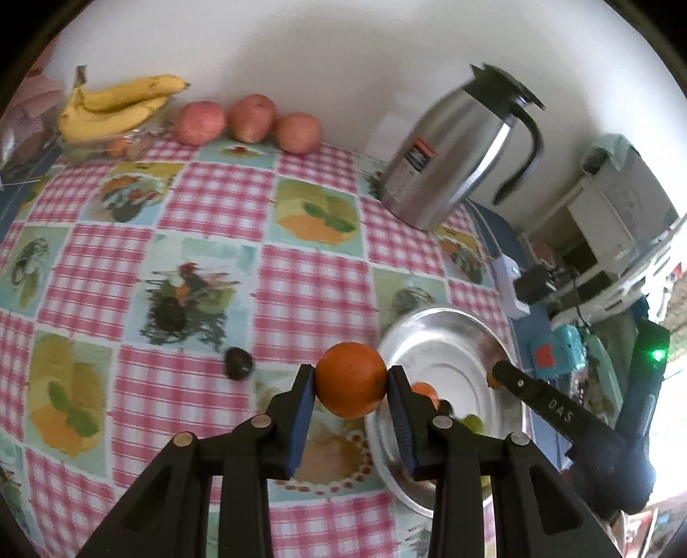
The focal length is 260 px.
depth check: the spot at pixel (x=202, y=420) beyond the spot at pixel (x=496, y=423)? Nope.
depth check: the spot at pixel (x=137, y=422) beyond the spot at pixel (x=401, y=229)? Nope.
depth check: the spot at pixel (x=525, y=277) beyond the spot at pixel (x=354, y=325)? Yep.
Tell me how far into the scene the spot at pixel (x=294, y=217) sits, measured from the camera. About 11.4 in.
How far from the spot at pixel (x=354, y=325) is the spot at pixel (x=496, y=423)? About 8.9 in.
